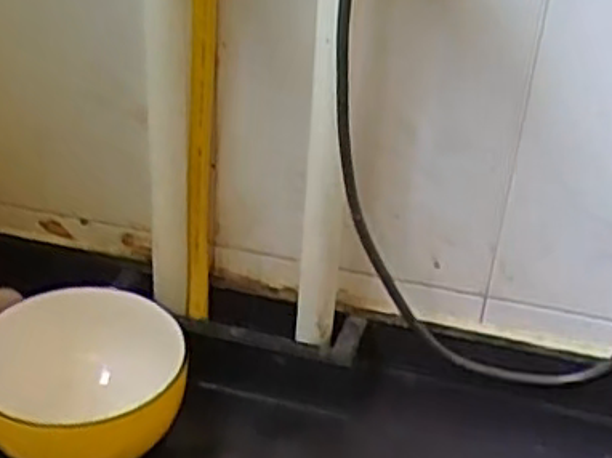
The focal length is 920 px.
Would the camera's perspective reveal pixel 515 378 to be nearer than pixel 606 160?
No

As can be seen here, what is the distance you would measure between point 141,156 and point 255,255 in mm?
112

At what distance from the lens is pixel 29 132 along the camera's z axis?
26.04 inches

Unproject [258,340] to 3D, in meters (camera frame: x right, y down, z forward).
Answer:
(-0.033, 0.076, 0.632)

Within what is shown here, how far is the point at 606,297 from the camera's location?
627mm

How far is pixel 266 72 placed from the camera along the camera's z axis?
0.597 m

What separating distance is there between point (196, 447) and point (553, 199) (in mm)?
281

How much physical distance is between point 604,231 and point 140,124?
1.021ft

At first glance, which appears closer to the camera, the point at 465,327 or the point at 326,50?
the point at 326,50

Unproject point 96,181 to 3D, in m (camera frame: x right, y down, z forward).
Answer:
(-0.155, -0.035, 0.677)

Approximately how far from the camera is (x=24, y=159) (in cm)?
68.2

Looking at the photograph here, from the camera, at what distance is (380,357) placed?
2.184 ft

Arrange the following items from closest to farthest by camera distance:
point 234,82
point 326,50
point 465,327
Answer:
point 326,50 < point 234,82 < point 465,327

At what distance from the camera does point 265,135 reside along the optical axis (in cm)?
62.6

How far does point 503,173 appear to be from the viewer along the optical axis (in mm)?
604

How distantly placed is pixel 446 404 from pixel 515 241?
0.127 m

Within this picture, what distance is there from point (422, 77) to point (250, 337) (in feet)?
0.685

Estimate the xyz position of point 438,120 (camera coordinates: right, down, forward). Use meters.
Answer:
(0.083, -0.068, 0.592)

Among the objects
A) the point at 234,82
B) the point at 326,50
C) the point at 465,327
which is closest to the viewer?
the point at 326,50

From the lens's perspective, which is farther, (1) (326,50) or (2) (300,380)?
(2) (300,380)

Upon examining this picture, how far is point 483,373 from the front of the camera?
649 mm

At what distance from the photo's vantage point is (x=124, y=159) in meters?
0.651

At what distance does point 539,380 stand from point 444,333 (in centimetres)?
7.1
